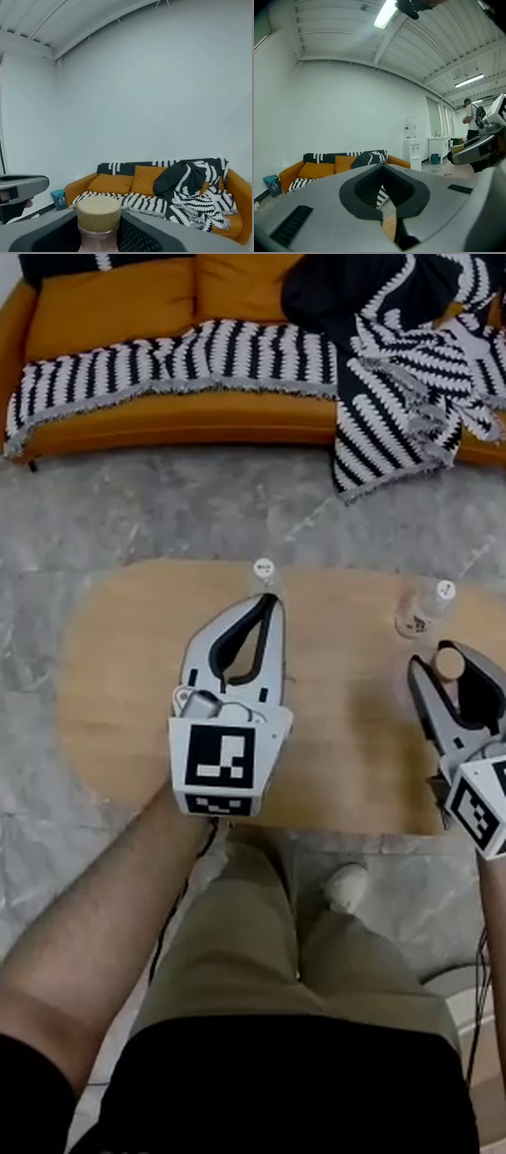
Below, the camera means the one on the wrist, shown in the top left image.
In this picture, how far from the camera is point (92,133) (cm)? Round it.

The depth is 181 cm.

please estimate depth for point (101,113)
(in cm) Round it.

177 cm, roughly.

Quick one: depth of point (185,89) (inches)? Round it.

The depth is 53 in.

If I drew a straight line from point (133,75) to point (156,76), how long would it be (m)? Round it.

Looks like 0.30 m.

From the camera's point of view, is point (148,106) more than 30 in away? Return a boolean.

True

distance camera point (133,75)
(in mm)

Looks like 1615 mm.

